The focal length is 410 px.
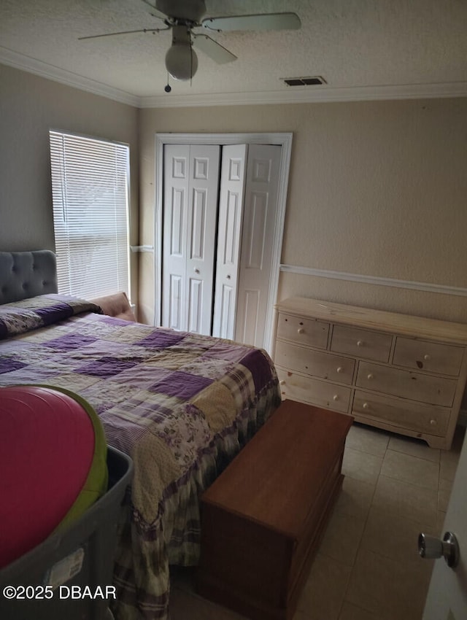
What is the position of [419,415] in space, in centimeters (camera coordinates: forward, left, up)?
(293, -134, -76)

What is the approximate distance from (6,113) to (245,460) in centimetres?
293

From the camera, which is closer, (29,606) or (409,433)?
(29,606)

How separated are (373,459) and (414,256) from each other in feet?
5.20

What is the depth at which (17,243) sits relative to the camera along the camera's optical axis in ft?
10.5

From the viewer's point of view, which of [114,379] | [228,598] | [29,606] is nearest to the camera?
[29,606]

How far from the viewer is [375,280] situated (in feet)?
11.1

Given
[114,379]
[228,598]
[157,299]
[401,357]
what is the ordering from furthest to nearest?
[157,299] > [401,357] > [114,379] > [228,598]

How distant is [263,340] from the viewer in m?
3.97

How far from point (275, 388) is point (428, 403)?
3.85 feet

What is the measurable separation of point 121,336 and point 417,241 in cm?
235

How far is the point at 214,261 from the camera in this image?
4.05 m

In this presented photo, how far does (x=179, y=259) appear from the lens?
427 cm

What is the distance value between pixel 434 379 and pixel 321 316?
895 mm

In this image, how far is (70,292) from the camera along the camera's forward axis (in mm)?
3773

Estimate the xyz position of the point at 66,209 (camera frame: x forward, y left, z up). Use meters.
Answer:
(3.58, 1.47, 0.88)

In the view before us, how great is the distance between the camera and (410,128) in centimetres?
309

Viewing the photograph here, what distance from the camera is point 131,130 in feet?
13.6

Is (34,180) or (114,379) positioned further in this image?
(34,180)

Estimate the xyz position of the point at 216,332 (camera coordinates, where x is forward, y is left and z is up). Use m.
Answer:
(4.17, 0.18, -0.24)

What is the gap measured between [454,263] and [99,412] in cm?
275

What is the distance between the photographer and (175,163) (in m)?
4.09

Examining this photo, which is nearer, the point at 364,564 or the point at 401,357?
the point at 364,564
